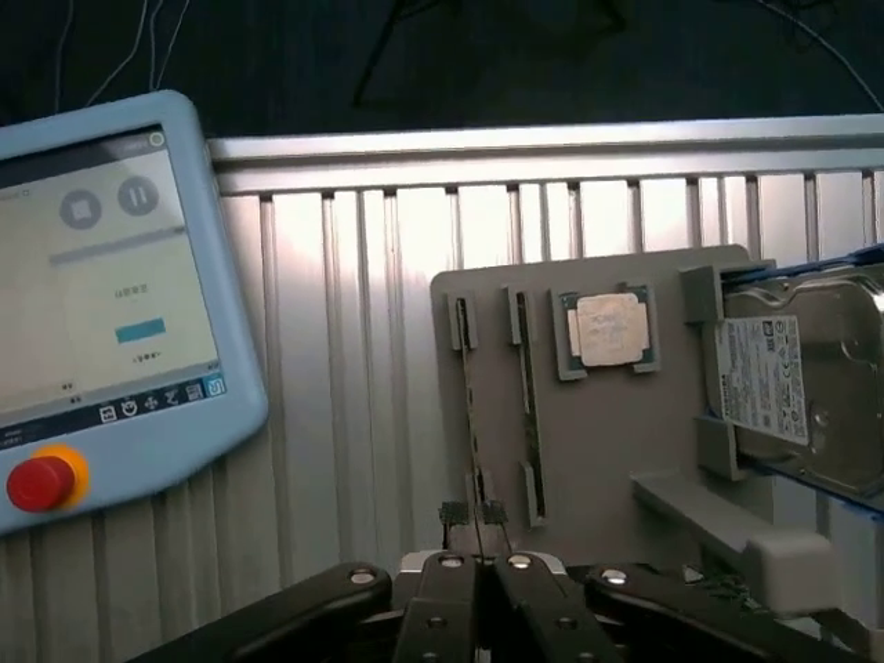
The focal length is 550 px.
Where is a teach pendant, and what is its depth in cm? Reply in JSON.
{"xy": [111, 304], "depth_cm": 31.5}
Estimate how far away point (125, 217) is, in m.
0.316
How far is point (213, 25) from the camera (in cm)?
120.1
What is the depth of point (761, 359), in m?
0.282
